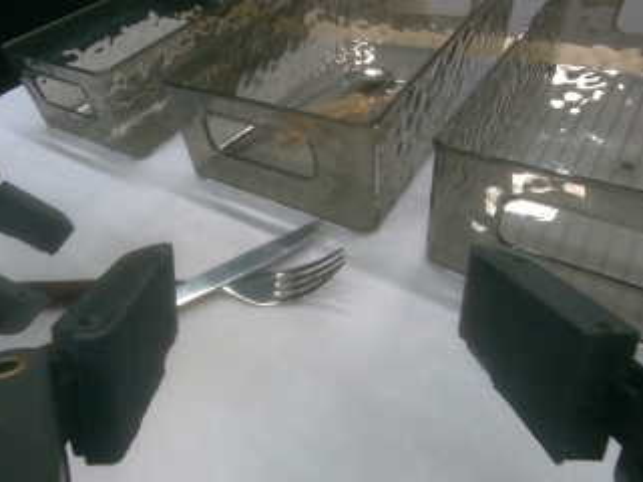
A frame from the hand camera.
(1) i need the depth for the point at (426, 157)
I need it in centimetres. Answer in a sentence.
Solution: The z-distance from the camera to the point at (426, 157) is 30.7 cm.
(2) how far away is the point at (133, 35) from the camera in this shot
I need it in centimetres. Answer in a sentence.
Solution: The distance between the lens and the point at (133, 35) is 46.0 cm.
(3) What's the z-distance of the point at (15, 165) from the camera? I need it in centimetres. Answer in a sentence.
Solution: The depth at the point at (15, 165) is 35.9 cm.
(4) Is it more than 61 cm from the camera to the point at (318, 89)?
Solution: no
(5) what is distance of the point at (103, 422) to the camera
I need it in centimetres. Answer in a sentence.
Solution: The estimated depth of the point at (103, 422) from the camera is 6.4 cm.
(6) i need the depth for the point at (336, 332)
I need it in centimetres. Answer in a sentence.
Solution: Relative to the camera, the point at (336, 332) sits at a depth of 22.2 cm.
